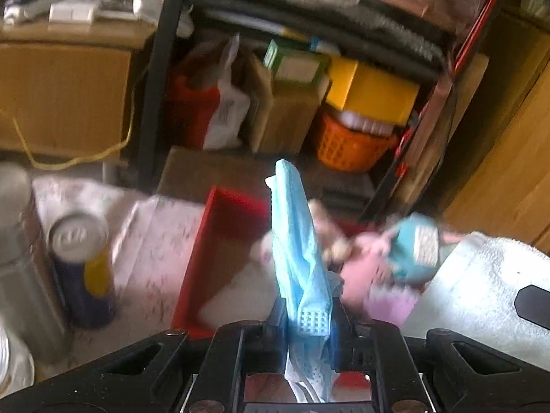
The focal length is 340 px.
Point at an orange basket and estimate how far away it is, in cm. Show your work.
Pixel: (342, 148)
Opposite edges: (314, 135), (380, 156)
Size in the image = √((380 - 314)² + (156 - 135)²) = 69 px
Actual size ≈ 18.6 cm
Depth = focal length · actual size / size in the image = 340 · 18.6 / 69 = 91.7 cm
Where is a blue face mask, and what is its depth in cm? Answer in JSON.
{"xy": [304, 286], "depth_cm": 12.1}
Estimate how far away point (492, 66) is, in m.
0.806
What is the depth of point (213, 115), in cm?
70.5
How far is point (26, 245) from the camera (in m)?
0.154
